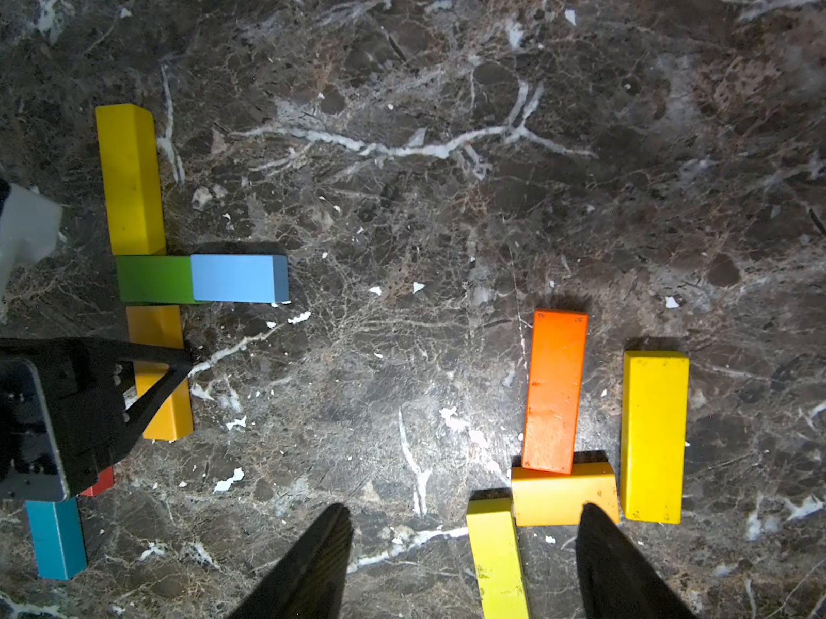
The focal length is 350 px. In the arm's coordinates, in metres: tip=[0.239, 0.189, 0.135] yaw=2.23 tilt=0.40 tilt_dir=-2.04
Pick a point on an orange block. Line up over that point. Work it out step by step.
Orange block: pixel (553, 390)
Where the gripper would land: (498, 381)
Error right in the image: about 0.032 m
Error up in the image: about 0.000 m
Image right, in the arm's axes = (cos(yaw), sin(yaw)) = (cos(2.23), sin(2.23)) = (-0.612, 0.790)
Image up, in the arm's axes = (-sin(yaw), cos(yaw)) = (-0.790, -0.612)
Move = error right * image right + error up * image up = 0.032 * (-0.612, 0.790) + 0.000 * (-0.790, -0.612) = (-0.020, 0.025) m
New position = tip + move = (0.239, 0.189) + (-0.020, 0.025) = (0.219, 0.214) m
Length of the move = sqrt((-0.020)^2 + 0.025^2) = 0.032 m
Already lined up (within 0.02 m)? 0.032 >= 0.02, so no
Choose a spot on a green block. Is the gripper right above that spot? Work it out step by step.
Green block: pixel (153, 278)
Where the gripper would land: (498, 381)
Error right in the image: about -0.233 m
Error up in the image: about 0.059 m
Image right, in the arm's axes = (cos(yaw), sin(yaw)) = (cos(2.23), sin(2.23)) = (-0.612, 0.790)
Image up, in the arm's axes = (-sin(yaw), cos(yaw)) = (-0.790, -0.612)
Move = error right * image right + error up * image up = -0.233 * (-0.612, 0.790) + 0.059 * (-0.790, -0.612) = (0.096, -0.220) m
New position = tip + move = (0.239, 0.189) + (0.096, -0.220) = (0.335, -0.031) m
Length of the move = sqrt(0.096^2 + (-0.220)^2) = 0.240 m
Lined up (within 0.02 m)? 0.240 >= 0.02, so no
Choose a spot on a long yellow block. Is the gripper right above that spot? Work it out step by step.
Long yellow block: pixel (549, 495)
Where the gripper would land: (498, 381)
Error right in the image: about 0.032 m
Error up in the image: about -0.060 m
Image right, in the arm's axes = (cos(yaw), sin(yaw)) = (cos(2.23), sin(2.23)) = (-0.612, 0.790)
Image up, in the arm's axes = (-sin(yaw), cos(yaw)) = (-0.790, -0.612)
Move = error right * image right + error up * image up = 0.032 * (-0.612, 0.790) + (-0.060) * (-0.790, -0.612) = (0.028, 0.062) m
New position = tip + move = (0.239, 0.189) + (0.028, 0.062) = (0.267, 0.251) m
Length of the move = sqrt(0.028^2 + 0.062^2) = 0.068 m
Lined up (within 0.02 m)? 0.068 >= 0.02, so no
